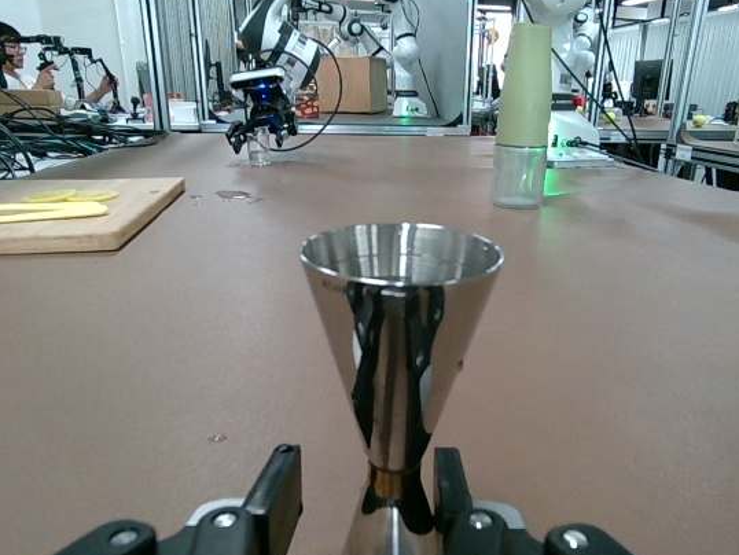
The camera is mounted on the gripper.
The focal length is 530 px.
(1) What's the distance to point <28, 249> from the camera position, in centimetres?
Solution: Approximately 50.3 centimetres.
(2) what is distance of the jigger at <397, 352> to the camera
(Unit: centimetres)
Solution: The camera is 9.8 centimetres from the jigger at <397, 352>.
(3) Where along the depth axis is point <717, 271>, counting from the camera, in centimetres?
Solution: Roughly 46.4 centimetres.
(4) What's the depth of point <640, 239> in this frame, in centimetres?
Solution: I'd say 56.7 centimetres.
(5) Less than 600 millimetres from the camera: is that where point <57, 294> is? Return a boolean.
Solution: true
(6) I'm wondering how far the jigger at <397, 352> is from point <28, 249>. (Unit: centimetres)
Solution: About 51.7 centimetres.
